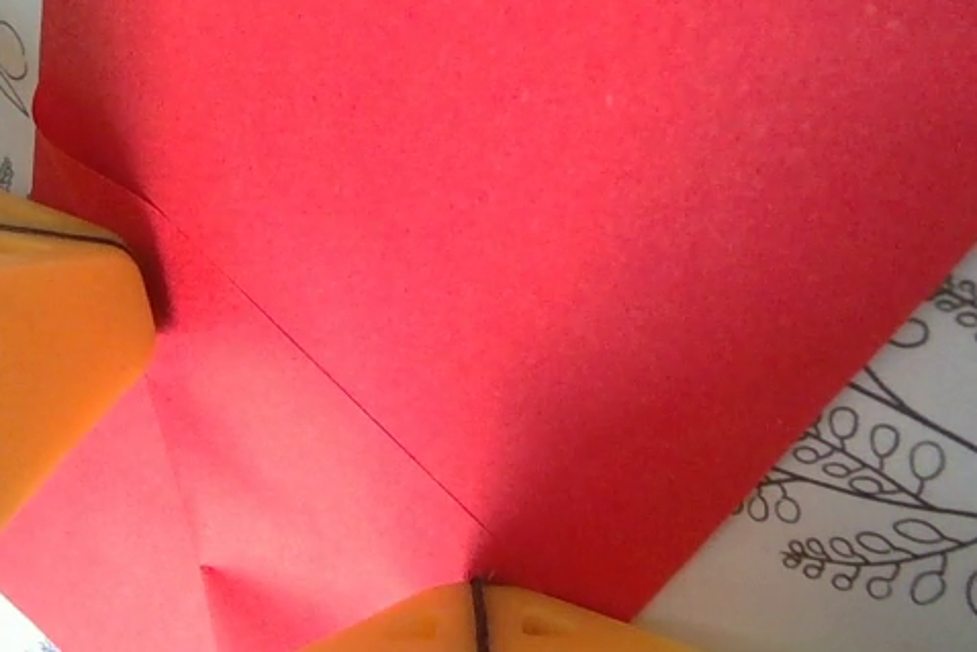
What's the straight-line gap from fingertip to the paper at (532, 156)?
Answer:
Approximately 5.5 centimetres.
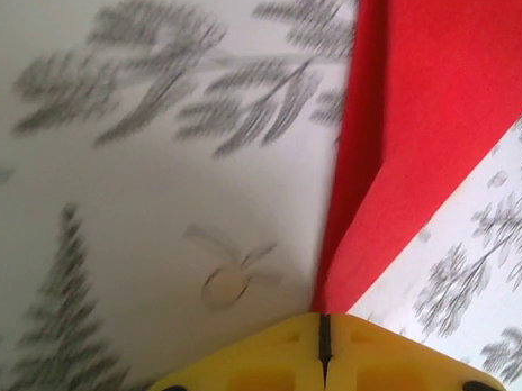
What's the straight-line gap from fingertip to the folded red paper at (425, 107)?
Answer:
Approximately 5.7 centimetres.
